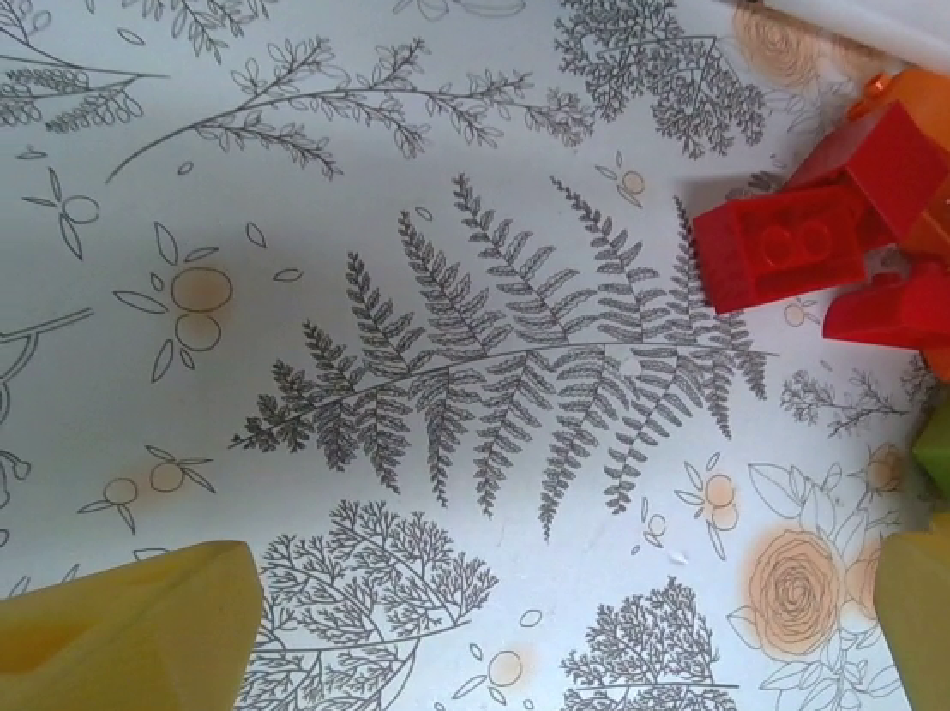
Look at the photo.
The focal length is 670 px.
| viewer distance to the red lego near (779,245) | 202 millimetres |
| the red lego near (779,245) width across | 31 millimetres |
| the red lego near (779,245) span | 52 millimetres |
